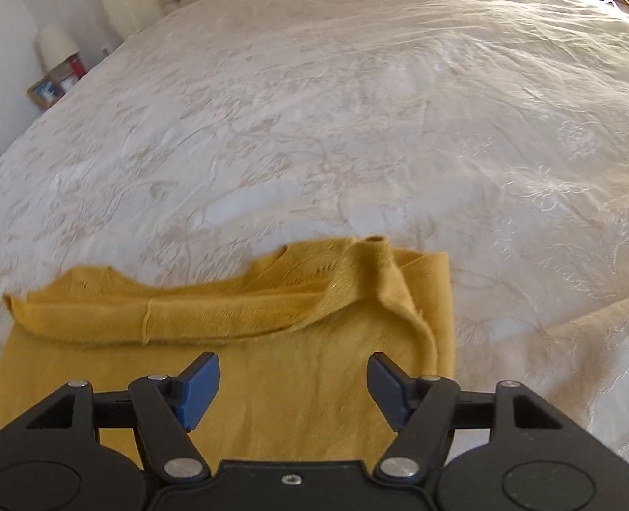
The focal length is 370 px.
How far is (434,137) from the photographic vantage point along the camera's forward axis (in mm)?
328

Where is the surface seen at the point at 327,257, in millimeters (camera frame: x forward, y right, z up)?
(260, 9, -2)

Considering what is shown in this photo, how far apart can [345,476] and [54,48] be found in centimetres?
203.8

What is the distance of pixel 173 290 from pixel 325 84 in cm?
35.2

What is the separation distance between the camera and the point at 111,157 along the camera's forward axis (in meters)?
0.50

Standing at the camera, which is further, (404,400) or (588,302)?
(588,302)

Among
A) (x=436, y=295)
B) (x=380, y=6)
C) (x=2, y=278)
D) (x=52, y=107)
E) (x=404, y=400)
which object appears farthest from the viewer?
(x=52, y=107)

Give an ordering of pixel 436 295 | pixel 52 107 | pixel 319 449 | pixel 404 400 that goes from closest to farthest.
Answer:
pixel 404 400
pixel 319 449
pixel 436 295
pixel 52 107

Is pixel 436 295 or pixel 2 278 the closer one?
pixel 436 295

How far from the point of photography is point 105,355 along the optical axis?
254 millimetres

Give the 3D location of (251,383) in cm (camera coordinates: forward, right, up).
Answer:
(21.4, -3.9, -7.9)

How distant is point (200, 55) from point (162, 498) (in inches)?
37.17

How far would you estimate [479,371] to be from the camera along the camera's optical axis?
0.615 feet

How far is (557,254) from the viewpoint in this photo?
21.2cm

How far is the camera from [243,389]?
0.696 feet

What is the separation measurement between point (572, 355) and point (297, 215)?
0.745 feet

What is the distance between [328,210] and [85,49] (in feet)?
6.30

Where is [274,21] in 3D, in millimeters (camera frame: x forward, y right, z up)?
(840, -99, 638)

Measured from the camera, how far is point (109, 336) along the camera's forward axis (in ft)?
0.85

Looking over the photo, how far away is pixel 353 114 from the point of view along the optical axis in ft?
1.28

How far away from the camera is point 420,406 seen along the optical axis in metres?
0.08

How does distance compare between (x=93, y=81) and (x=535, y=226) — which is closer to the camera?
(x=535, y=226)

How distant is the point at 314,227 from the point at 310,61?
0.41 meters
